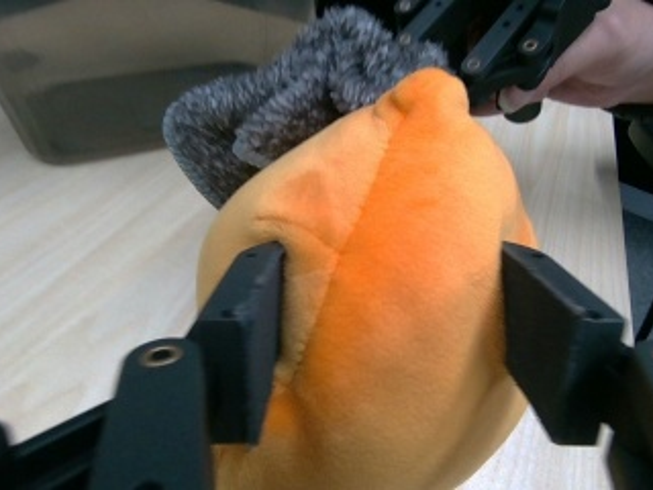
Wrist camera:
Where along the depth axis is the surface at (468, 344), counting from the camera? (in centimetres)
8.4 cm
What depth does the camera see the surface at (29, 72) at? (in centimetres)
25.2 cm
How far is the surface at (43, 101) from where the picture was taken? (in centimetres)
26.5 cm
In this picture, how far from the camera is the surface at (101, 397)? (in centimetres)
19.0 cm
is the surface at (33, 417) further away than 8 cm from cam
Yes
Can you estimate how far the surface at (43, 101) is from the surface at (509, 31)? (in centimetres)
25.6 cm
